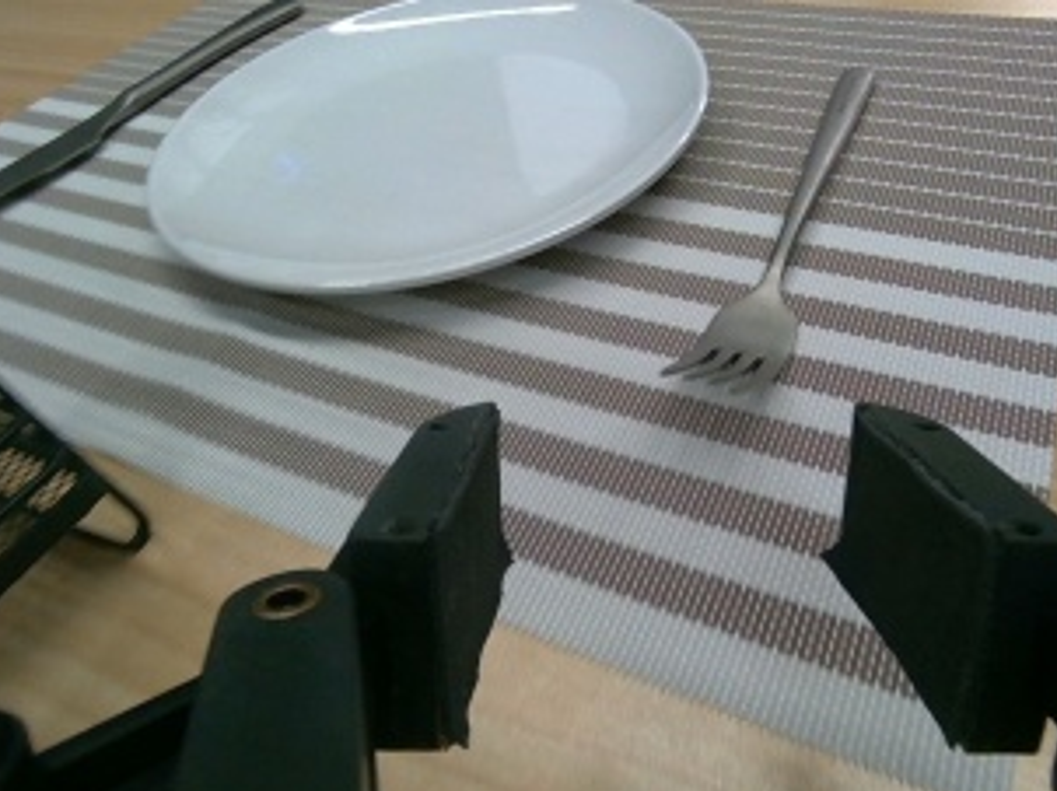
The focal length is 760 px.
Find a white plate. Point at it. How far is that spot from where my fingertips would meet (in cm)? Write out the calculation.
Where the fingertips would meet: at (668, 463), depth ≈ 11.2 cm
White plate: at (446, 131), depth ≈ 28.6 cm
Forward = object depth - fingertip depth = 28.6 - 11.2 = 17.4 cm
Right of the fingertips ≈ -7.0 cm
Down from the fingertips ≈ -11.5 cm
Total distance = sqrt(forward^2 + right^2 + down^2) = sqrt(17.4^2 + (-7.0)^2 + (-11.5)^2) = 22.0 cm
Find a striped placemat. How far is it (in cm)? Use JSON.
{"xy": [257, 393], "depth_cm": 21.4}
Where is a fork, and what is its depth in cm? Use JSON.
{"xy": [740, 355], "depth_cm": 19.9}
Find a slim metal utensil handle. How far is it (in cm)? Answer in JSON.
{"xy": [852, 85], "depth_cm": 27.1}
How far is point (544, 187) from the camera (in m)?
0.254
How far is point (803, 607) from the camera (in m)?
0.155
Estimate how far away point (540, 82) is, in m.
0.299
